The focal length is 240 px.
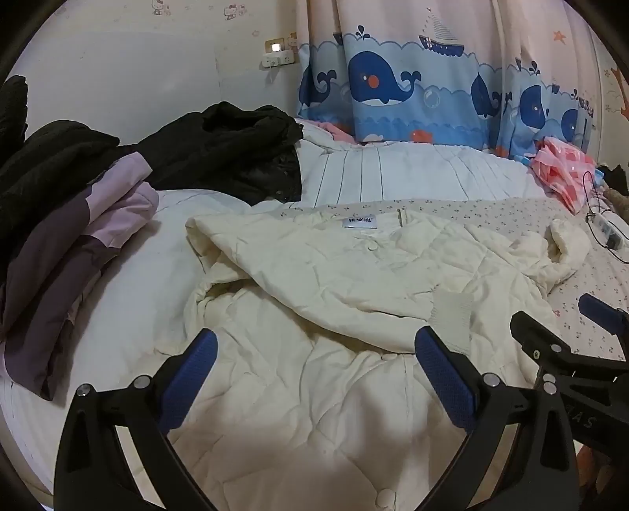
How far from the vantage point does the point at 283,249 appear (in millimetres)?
213

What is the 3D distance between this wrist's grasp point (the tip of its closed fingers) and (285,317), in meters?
0.054

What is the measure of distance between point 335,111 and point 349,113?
0.063 meters

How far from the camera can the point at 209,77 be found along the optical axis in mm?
757

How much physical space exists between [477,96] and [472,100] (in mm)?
34

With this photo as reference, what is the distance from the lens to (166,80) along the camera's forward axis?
1.842 feet

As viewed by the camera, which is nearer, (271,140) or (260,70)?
(271,140)

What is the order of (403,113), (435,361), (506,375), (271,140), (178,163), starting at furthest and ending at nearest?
(403,113) → (271,140) → (178,163) → (506,375) → (435,361)

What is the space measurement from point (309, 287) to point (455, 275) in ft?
0.658

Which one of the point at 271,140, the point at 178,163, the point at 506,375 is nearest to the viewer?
the point at 506,375

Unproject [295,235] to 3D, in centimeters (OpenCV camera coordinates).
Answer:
(-1.8, -2.5, 23.5)

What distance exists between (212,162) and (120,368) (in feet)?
1.412

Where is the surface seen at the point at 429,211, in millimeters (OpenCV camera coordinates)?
(234, -101, 440)

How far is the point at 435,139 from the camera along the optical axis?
735mm

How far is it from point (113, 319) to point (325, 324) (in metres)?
0.207

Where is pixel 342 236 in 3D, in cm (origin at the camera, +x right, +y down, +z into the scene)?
(3.0, -2.7, 25.6)

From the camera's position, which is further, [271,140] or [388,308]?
[271,140]

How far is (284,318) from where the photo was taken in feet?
0.587

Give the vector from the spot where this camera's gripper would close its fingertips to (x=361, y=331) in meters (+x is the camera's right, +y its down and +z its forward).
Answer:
(0.033, 0.014, 0.030)

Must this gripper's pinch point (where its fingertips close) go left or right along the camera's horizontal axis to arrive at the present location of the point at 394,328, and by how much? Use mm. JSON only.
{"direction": "right", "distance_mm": 58}

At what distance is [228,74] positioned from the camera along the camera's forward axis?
0.799 metres

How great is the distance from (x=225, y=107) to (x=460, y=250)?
62.4 cm

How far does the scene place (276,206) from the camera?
496 millimetres

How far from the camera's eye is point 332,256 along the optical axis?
0.221 metres

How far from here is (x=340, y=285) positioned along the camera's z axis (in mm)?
193

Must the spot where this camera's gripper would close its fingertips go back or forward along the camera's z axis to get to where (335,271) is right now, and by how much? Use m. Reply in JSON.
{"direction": "forward", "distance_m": 0.076}

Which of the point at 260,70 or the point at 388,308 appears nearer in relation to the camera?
the point at 388,308
